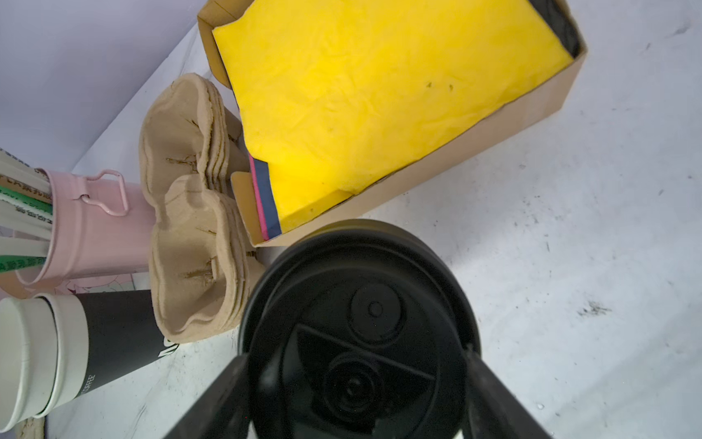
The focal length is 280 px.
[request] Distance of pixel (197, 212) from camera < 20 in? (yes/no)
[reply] Yes.
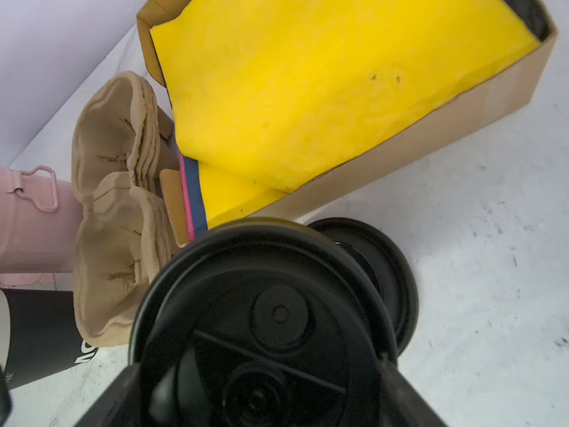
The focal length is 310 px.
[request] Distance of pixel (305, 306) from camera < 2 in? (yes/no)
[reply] No.
